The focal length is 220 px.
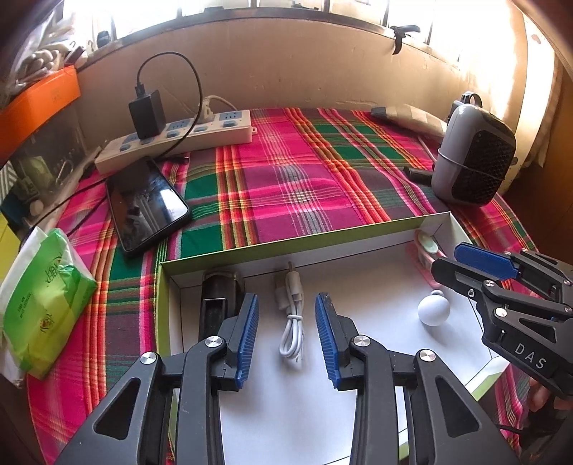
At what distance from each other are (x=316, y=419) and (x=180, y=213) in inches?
7.64

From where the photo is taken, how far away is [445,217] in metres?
0.17

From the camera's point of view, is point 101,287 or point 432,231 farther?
point 432,231

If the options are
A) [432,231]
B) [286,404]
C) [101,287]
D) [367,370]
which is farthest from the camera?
[432,231]

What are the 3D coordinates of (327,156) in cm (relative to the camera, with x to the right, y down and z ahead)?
(5.3, -11.2, 26.6)

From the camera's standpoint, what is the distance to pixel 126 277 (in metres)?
0.15

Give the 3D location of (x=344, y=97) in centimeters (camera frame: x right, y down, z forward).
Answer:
(12.9, -32.3, 39.9)

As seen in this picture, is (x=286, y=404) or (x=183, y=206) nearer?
(x=286, y=404)

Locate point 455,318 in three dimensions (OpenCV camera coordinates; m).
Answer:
(0.142, 0.064, 0.137)

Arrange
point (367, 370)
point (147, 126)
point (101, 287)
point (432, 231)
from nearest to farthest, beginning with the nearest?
point (367, 370)
point (101, 287)
point (432, 231)
point (147, 126)

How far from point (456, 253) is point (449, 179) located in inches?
4.29

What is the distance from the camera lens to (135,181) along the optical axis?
21.2cm

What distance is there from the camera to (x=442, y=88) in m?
0.37

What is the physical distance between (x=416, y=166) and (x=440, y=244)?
6.19 inches

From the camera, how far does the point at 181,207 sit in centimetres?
18.7

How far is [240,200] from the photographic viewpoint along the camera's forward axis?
20.4 cm

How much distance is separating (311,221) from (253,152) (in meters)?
0.14

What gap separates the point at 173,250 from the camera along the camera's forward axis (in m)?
0.17

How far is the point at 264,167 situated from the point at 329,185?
76 mm

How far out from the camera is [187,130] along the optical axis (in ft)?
0.84

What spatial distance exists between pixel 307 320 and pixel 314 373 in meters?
0.04

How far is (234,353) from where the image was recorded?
7.3 cm

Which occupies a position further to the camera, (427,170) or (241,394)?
(427,170)
